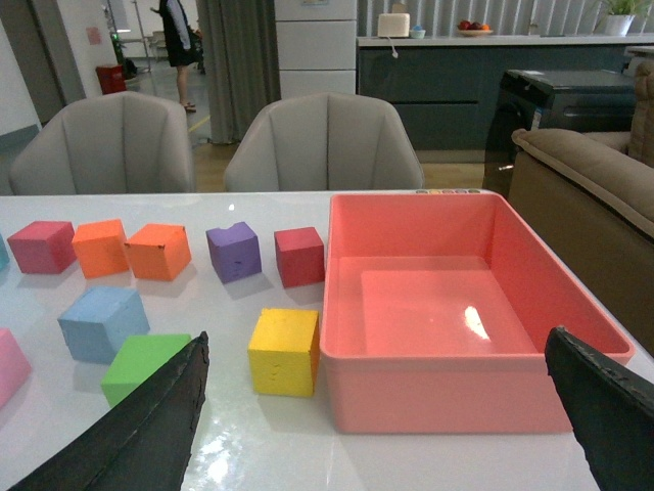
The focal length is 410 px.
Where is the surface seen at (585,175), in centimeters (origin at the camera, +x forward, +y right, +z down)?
(124.0, 79.1, -23.1)

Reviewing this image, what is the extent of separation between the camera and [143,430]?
0.071 m

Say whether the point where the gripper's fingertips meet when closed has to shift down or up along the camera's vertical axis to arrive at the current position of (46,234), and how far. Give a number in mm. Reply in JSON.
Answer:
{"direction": "up", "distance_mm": 45}

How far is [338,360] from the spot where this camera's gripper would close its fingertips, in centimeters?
21.9

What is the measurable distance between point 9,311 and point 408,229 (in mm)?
561

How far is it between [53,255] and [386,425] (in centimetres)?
53.5

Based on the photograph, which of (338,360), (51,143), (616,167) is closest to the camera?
(338,360)

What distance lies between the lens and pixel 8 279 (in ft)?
1.982

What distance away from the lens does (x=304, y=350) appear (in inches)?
14.73

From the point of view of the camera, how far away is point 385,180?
1.009 metres

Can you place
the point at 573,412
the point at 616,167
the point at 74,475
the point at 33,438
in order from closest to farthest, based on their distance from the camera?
the point at 74,475 < the point at 573,412 < the point at 33,438 < the point at 616,167

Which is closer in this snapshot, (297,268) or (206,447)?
(206,447)

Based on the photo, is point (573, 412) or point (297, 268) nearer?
point (573, 412)

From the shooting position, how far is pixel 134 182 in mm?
1082

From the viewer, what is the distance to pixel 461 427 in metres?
0.358

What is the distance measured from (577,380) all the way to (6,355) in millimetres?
498

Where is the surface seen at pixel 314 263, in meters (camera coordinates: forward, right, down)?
(0.562, -0.019, 0.018)

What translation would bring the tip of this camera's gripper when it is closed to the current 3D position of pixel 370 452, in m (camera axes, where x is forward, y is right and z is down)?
(0.256, 0.030, 0.155)

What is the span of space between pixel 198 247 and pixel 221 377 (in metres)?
0.302

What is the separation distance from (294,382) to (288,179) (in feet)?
2.446

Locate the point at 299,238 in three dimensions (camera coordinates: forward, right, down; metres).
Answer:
(0.567, -0.039, -0.016)

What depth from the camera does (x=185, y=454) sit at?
87 millimetres

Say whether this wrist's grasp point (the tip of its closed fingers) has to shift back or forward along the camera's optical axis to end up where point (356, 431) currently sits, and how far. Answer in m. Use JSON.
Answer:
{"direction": "forward", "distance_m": 0.262}

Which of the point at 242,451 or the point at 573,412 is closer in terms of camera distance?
the point at 573,412

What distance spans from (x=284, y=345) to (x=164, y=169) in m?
0.793

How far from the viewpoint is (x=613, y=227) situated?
3.627 ft

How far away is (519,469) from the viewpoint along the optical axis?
0.340 metres
